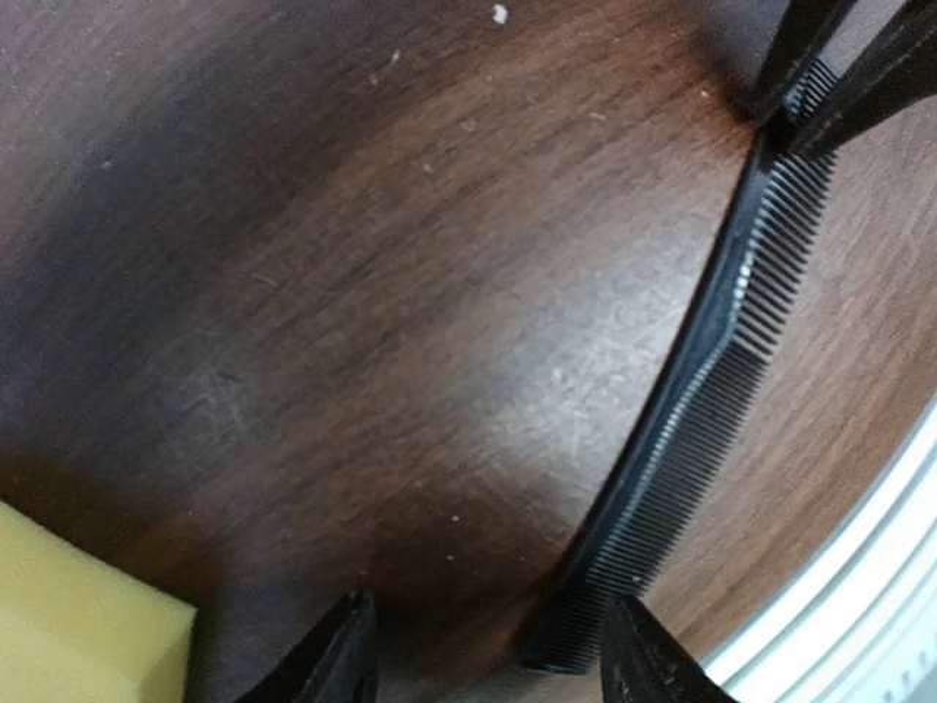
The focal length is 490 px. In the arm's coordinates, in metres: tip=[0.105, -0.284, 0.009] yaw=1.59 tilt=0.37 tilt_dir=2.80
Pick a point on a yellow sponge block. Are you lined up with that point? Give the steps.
Yellow sponge block: pixel (92, 636)
Spot straight below the gripper: (483, 610)
Offset right in the image ≈ -0.081 m
Offset up in the image ≈ 0.002 m
Image right, in the arm's axes = (cos(yaw), sin(yaw)) = (cos(1.59), sin(1.59)) = (-0.019, 1.000)
Image up, in the arm's axes = (-sin(yaw), cos(yaw)) = (-1.000, -0.019)
Move = offset right · image right + offset up · image up = -0.081 · (-0.019, 1.000) + 0.002 · (-1.000, -0.019) = (0.000, -0.081) m
New position = tip + move = (0.105, -0.284) + (0.000, -0.081) = (0.105, -0.365) m
Length of the move = √(0.000² + (-0.081)²) = 0.081 m
Lined up (within 0.02 m)? 0.081 ≥ 0.02, so no
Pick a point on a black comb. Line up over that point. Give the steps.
Black comb: pixel (694, 410)
Spot straight below the gripper: (483, 610)
Offset right in the image ≈ 0.045 m
Offset up in the image ≈ 0.043 m
Image right, in the arm's axes = (cos(yaw), sin(yaw)) = (cos(1.59), sin(1.59)) = (-0.019, 1.000)
Image up, in the arm's axes = (-sin(yaw), cos(yaw)) = (-1.000, -0.019)
Move = offset right · image right + offset up · image up = 0.045 · (-0.019, 1.000) + 0.043 · (-1.000, -0.019) = (-0.044, 0.044) m
New position = tip + move = (0.105, -0.284) + (-0.044, 0.044) = (0.061, -0.240) m
Length of the move = √((-0.044)² + 0.044²) = 0.062 m
Lined up to begin with (within 0.02 m)? 0.062 ≥ 0.02, so no
